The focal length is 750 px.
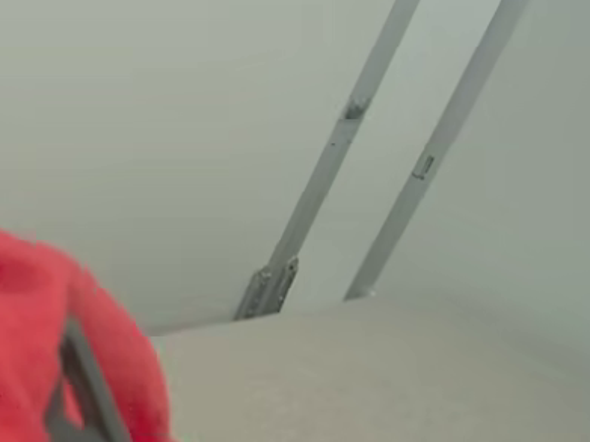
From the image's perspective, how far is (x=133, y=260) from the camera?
38.61 inches

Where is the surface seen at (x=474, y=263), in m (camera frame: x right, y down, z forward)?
(0.230, 0.060, 1.134)

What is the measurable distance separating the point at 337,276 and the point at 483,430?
2.097 feet

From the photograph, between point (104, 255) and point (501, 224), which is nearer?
point (104, 255)

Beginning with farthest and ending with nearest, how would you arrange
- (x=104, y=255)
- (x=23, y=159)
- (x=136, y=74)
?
(x=104, y=255) → (x=136, y=74) → (x=23, y=159)

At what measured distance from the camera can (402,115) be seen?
3.947 ft

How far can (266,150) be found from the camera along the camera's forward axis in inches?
43.04

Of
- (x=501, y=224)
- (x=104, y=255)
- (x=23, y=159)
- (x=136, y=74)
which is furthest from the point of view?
(x=501, y=224)

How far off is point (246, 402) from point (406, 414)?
15.2 centimetres

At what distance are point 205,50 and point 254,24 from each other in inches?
3.04

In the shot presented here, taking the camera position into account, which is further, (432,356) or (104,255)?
(104,255)

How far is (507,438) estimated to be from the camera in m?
0.690

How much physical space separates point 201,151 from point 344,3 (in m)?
0.268

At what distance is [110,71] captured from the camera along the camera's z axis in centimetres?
76.9

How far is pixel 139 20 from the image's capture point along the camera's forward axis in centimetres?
76.6

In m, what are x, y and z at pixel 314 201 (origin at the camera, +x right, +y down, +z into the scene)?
(0.026, -0.031, 1.281)

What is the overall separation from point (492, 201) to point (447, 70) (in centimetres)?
19.1

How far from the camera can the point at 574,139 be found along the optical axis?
1049 mm

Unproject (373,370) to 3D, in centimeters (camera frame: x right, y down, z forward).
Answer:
(6.7, 13.3, 70.6)

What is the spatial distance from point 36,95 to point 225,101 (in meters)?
0.302

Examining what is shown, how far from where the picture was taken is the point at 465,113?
44.93 inches

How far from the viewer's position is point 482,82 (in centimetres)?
112.3
